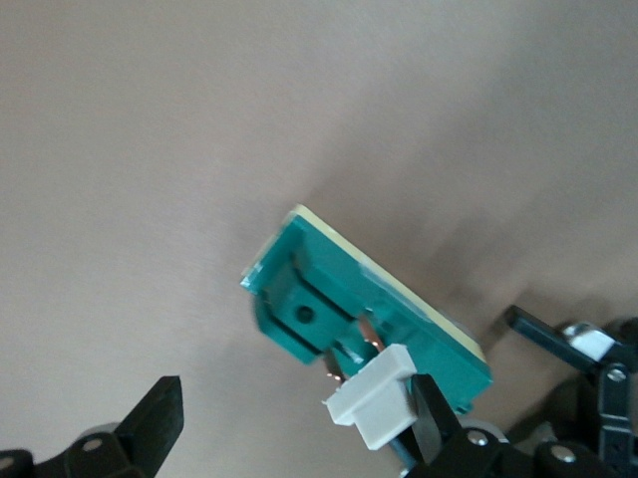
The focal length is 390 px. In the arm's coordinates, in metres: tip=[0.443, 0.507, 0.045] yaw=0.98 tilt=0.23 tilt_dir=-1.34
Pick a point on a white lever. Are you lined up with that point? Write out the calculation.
White lever: at (374, 398)
Going straight down, the gripper lands at: (314, 324)
Error right in the picture: about 0.034 m
Error up in the picture: about 0.002 m
Picture right, in the arm's axes = (cos(yaw), sin(yaw)) = (cos(0.98), sin(0.98)) = (0.557, 0.830)
Picture up, in the arm's axes = (-sin(yaw), cos(yaw)) = (-0.830, 0.557)
Move = error right * picture right + error up * picture up = 0.034 * (0.557, 0.830) + 0.002 * (-0.830, 0.557) = (0.017, 0.029) m
New position = tip + move = (0.443, 0.507) + (0.017, 0.029) = (0.460, 0.536) m
Distance to move = sqrt(0.017^2 + 0.029^2) = 0.034 m
Lined up (within 0.02 m)? 0.034 >= 0.02, so no
